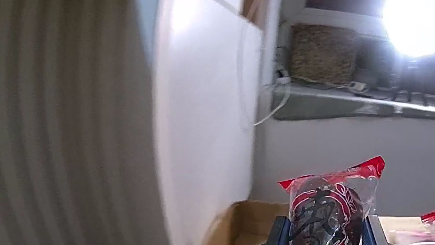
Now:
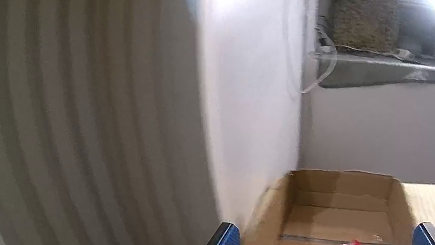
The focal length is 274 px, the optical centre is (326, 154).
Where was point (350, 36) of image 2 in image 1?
[308, 67]
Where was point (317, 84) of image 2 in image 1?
[270, 116]
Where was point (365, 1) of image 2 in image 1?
[324, 33]
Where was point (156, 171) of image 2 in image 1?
[114, 197]
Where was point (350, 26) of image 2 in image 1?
[309, 57]
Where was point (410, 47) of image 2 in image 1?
[366, 79]
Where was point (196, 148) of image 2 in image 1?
[148, 179]
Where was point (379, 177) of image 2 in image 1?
hidden
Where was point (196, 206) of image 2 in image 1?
[148, 230]
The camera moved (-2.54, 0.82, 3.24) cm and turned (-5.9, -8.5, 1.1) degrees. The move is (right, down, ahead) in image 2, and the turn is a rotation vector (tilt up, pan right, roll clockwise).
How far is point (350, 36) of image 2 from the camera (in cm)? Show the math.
Same point in image 1: (308, 67)
Lens distortion: too large to triangulate
Depth by eye ≈ 137.4 cm
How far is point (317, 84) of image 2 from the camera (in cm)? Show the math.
Same point in image 1: (270, 116)
Lens distortion: small
Corrected for the turn = (270, 116) rotated by (5.9, 8.5, -1.1) degrees = (310, 88)
Parallax in x = 310 - 317 = -7 px, too small to triangulate
Depth by eye ≈ 83.5 cm
